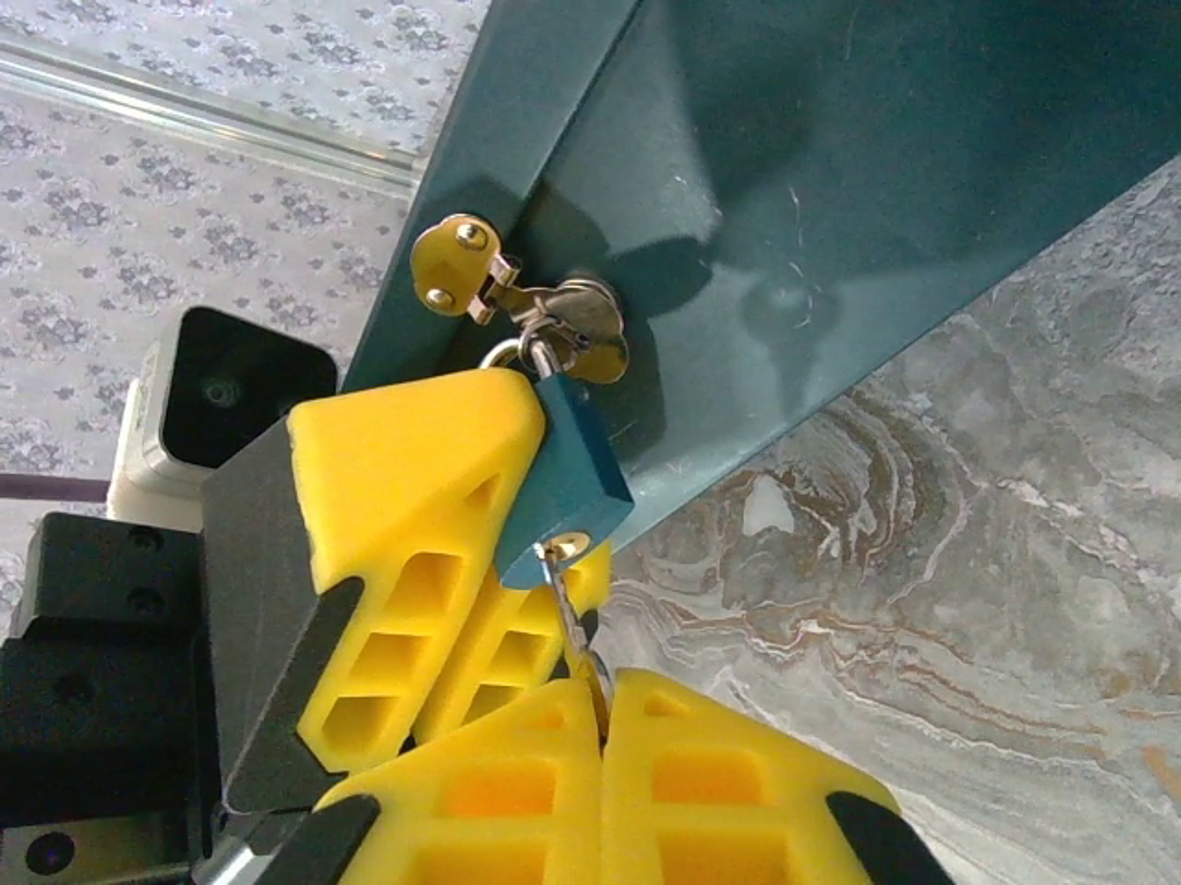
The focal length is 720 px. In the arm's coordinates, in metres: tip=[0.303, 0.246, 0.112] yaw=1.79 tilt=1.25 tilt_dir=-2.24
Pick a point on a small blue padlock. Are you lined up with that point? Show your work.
Small blue padlock: pixel (572, 502)
Spot straight below the gripper: (1048, 712)
Offset right in the image ≈ 0.001 m
Offset up in the image ≈ 0.028 m
Image right, in the arm's axes = (cos(yaw), sin(yaw)) = (cos(1.79), sin(1.79)) = (-0.217, 0.976)
Image up, in the arm's axes = (-sin(yaw), cos(yaw)) = (-0.976, -0.217)
Move = offset right × image right + offset up × image up = 0.001 × (-0.217, 0.976) + 0.028 × (-0.976, -0.217) = (-0.028, -0.005) m
Target = tip + move = (0.303, 0.246) + (-0.028, -0.005) = (0.275, 0.241) m
Length of the move = √((-0.028)² + (-0.005)²) = 0.028 m
Lined up (within 0.02 m)? 0.028 ≥ 0.02, so no
